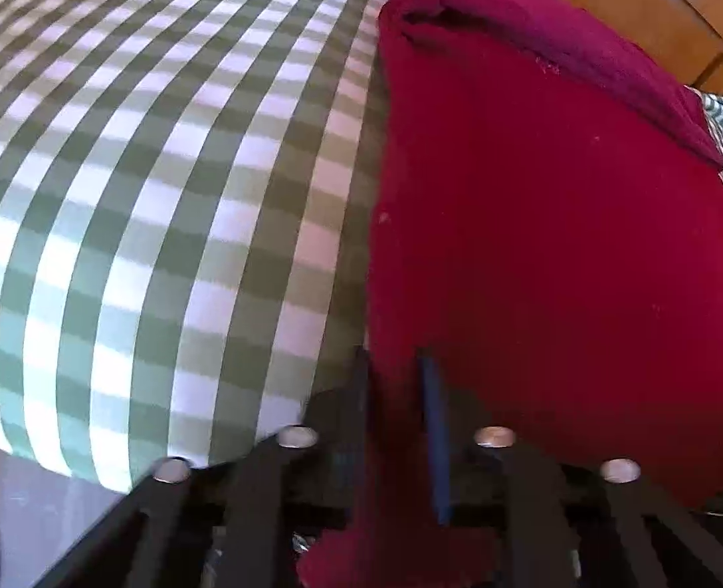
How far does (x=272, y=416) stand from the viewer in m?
0.112

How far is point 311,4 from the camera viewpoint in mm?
207

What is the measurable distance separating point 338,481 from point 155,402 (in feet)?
0.210

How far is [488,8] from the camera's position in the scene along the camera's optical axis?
22.6 centimetres

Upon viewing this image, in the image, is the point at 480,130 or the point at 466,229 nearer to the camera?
the point at 466,229

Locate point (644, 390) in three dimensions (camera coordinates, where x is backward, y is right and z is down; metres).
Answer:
(-0.158, 0.133, 0.049)

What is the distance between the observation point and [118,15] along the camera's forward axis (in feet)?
0.510

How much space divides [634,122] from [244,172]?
12.70 inches

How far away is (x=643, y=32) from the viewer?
45.7 centimetres

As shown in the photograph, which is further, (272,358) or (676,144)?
(676,144)

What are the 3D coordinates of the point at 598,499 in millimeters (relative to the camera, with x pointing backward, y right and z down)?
(-62, 44, 41)

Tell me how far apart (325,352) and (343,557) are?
63 mm

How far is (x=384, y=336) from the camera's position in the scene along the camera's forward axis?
0.408 feet

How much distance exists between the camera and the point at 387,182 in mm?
153

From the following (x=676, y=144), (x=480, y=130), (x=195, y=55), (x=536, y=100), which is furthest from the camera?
(x=676, y=144)

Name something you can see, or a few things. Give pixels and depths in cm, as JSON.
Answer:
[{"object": "checked bed", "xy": [98, 148], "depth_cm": 12.2}]

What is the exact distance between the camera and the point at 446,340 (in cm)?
13.7

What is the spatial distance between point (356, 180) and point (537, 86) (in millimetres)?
171
